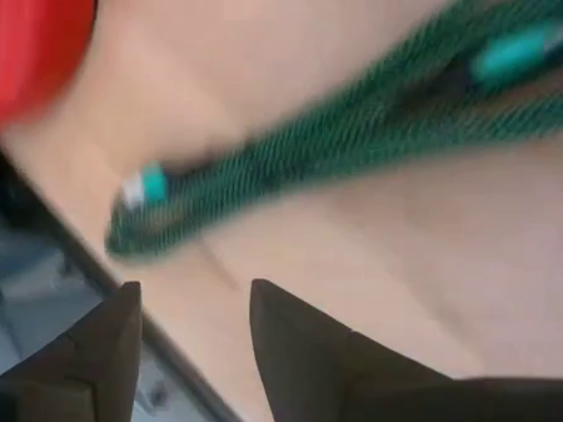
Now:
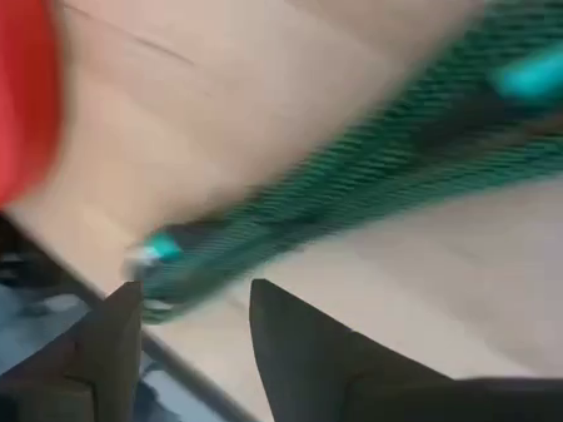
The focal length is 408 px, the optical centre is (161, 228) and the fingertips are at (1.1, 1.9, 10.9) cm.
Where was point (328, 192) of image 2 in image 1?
[317, 145]
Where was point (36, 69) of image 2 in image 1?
out of view
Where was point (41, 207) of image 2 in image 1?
[38, 138]
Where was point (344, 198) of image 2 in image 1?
[330, 153]
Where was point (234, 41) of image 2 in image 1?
out of view
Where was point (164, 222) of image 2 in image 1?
[156, 161]
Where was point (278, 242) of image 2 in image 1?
[260, 193]
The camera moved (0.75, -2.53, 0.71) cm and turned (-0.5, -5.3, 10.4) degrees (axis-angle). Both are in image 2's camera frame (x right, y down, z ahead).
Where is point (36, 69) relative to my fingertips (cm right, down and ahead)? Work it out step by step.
Match in image 1: out of view, so can't triangulate
Depth by eye ~ 13.2 cm
Right of the camera = (x - centre x) * depth / focal length = (36 - 161) * 13.2 / 408 = -4.0 cm
Down from the camera = (y - centre y) * depth / focal length = (69 - 228) * 13.2 / 408 = -5.1 cm
From the fingertips = (right, down, depth) - fingertips = (-4.0, -5.1, 13.2) - (1.1, 1.9, 10.9) = (-5.1, -7.0, 2.3) cm
Is that point where the fingertips would close? no
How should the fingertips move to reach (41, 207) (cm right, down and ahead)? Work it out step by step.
Match in image 1: (38, 138)
Lens distortion: small
With the camera's turn undone = (38, 138) rotated by (0.5, 5.3, -10.4) degrees = (64, 156)
Shift in y = 156 - 207 = -51 px
Pixels from centre = 156 - 228 = -72 px
Depth = (focal length * move down - pixels from centre * move ahead) / shift = (408 * (-2.53) - (-72) * 0.71) / (-51) = (-1032.24 - (-51.12)) / (-51) = -981.12 / (-51) = 19.2 cm
Right of the camera = (x - centre x) * depth / focal length = (41 - 161) * 19.2 / 408 = -5.6 cm
Down from the camera = (y - centre y) * depth / focal length = (207 - 228) * 19.2 / 408 = -1.0 cm
From the fingertips = (right, down, depth) - fingertips = (-5.6, -1.0, 19.2) - (1.1, 1.9, 10.9) = (-6.7, -2.9, 8.3) cm
Is that point where the fingertips would close? no
